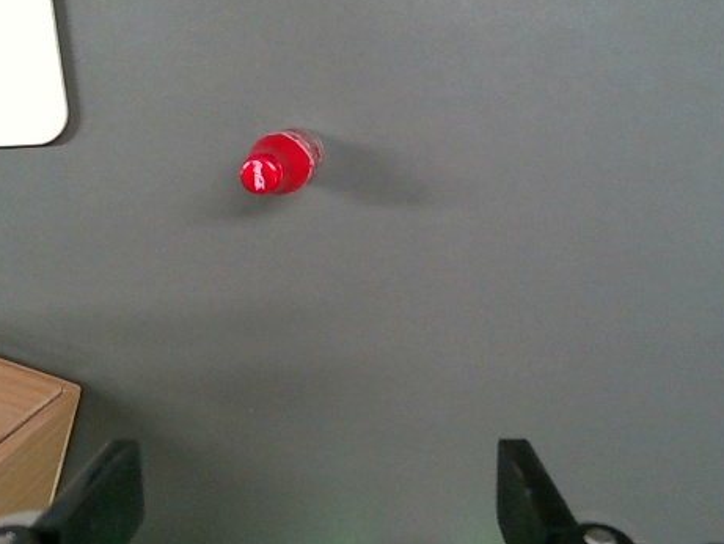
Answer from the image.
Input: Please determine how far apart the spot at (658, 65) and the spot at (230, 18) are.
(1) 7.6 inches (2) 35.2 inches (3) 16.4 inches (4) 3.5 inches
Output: (3) 16.4 inches
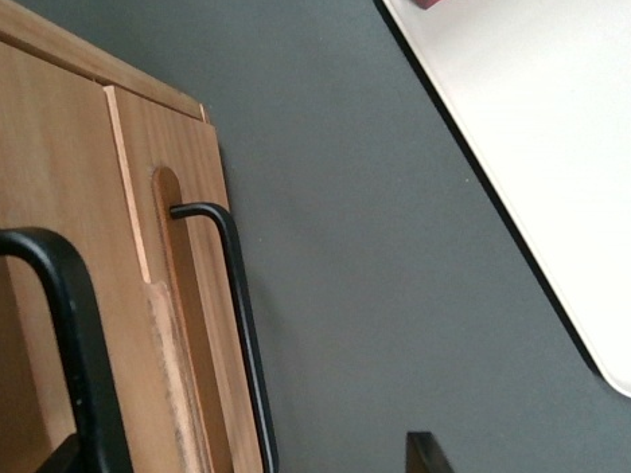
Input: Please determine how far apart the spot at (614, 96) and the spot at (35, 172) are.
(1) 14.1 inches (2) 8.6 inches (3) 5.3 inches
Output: (1) 14.1 inches
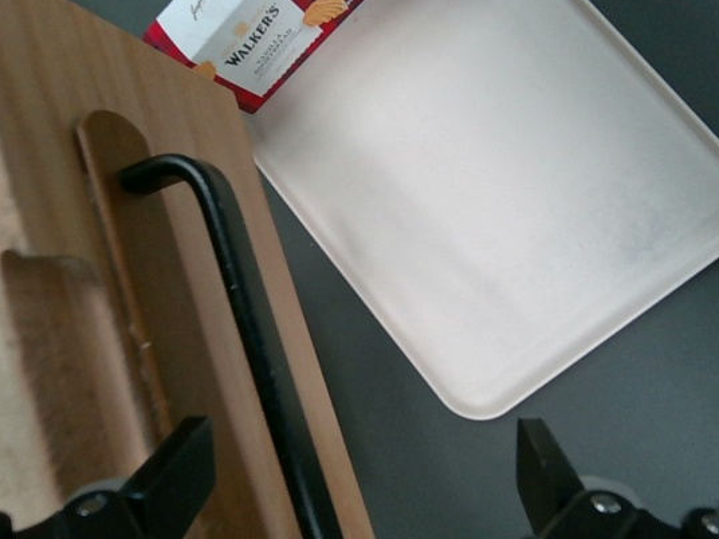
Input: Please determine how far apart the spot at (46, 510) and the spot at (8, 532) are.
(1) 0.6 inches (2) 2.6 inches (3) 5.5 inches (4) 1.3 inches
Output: (2) 2.6 inches
